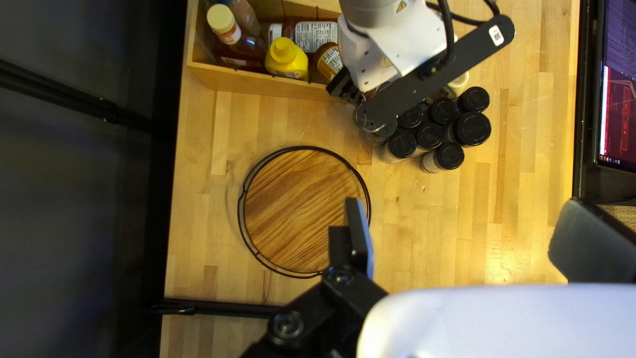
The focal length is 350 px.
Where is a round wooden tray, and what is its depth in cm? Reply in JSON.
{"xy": [299, 184], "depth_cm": 64.8}
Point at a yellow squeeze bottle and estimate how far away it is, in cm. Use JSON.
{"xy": [286, 59], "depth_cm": 53.7}
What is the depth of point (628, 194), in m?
0.807
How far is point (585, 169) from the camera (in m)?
0.662
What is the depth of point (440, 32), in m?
0.332
